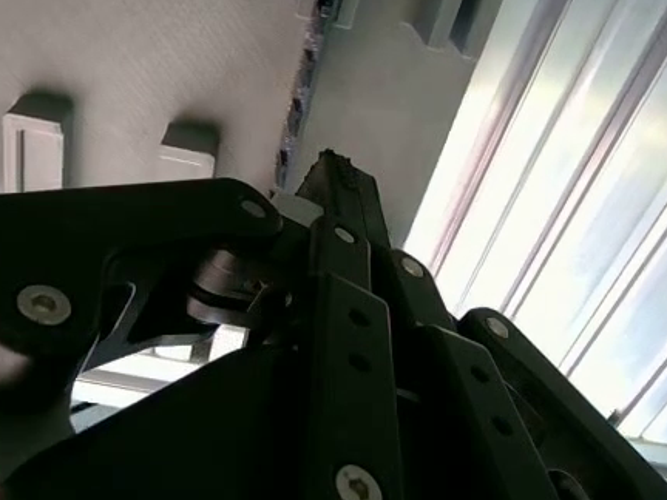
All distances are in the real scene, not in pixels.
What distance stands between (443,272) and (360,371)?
0.531 ft

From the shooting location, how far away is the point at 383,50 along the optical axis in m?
0.186

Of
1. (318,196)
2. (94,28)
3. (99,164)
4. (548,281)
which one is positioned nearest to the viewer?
(318,196)

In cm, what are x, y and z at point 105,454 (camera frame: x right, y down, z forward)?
(-2.5, 2.2, 6.5)

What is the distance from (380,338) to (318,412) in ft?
0.077

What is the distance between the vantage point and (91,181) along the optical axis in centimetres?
20.4

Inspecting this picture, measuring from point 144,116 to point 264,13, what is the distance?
51mm

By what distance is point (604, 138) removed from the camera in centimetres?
21.3

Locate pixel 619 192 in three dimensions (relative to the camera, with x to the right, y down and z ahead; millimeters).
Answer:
(103, -21, 225)

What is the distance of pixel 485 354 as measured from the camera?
10.6 centimetres

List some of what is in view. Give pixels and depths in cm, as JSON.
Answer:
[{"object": "grey holder tray", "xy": [115, 11], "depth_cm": 17.3}, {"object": "strip", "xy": [301, 87], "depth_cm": 17.4}]

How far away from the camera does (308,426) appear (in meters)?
0.072

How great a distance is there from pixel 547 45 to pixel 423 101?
4.2cm

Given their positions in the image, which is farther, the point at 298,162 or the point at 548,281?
the point at 548,281

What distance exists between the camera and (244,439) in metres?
0.075

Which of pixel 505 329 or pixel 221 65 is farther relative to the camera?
pixel 221 65

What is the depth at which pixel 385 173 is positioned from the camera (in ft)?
0.688

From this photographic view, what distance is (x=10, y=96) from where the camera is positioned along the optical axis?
0.185 m
